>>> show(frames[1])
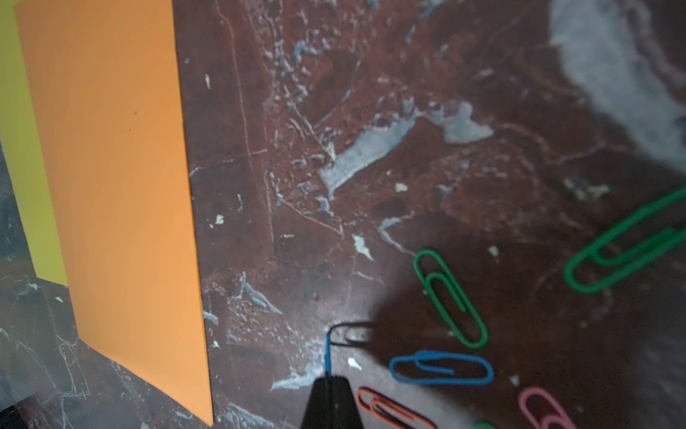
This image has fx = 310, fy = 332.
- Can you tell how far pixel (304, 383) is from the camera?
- 4.8 inches
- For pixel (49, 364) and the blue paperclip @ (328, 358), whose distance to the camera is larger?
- Pixel (49, 364)
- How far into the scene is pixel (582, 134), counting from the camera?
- 2.7 inches
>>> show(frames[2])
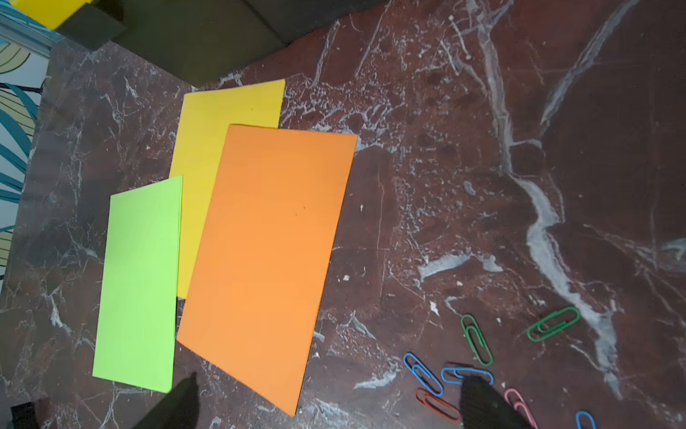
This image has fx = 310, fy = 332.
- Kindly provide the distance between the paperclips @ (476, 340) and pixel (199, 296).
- 9.7 inches
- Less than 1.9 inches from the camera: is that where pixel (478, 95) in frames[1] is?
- No
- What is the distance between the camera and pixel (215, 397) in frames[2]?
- 10.8 inches
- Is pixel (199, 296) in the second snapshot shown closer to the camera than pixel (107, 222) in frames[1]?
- No
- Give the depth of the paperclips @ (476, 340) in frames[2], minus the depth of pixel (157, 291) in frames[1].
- 1.2 inches
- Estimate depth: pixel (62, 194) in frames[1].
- 7.7 inches
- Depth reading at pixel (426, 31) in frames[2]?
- 9.3 inches
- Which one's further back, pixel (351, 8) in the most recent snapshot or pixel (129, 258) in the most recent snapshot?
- Pixel (129, 258) in the most recent snapshot
